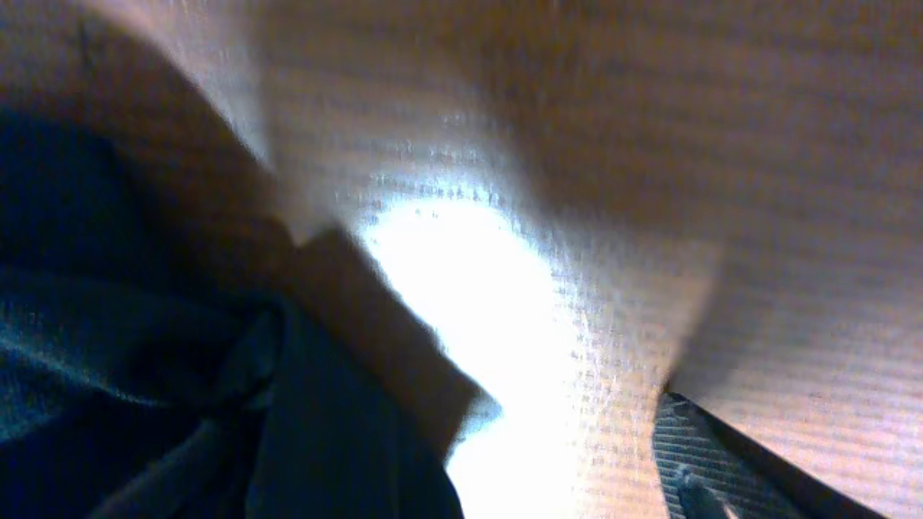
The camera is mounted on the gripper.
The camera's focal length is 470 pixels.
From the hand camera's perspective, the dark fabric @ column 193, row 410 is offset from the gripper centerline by 15 mm up.
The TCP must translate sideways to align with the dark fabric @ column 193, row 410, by 44 mm left.
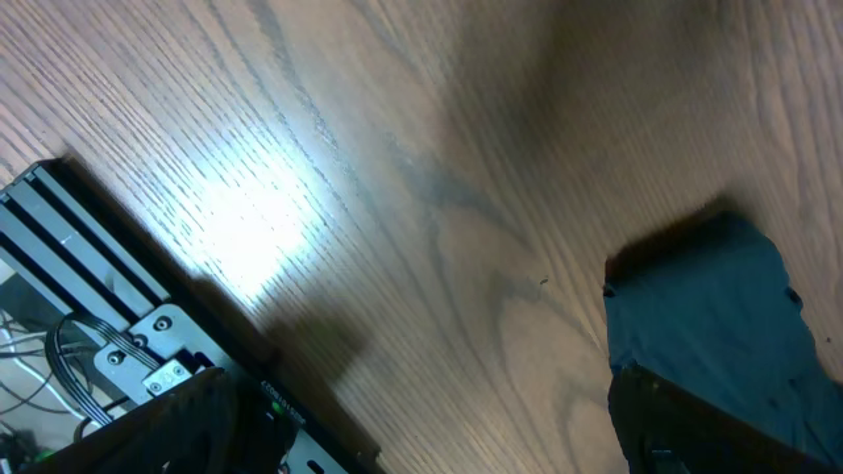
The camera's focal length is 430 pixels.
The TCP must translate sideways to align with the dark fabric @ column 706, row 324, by 201 mm right.
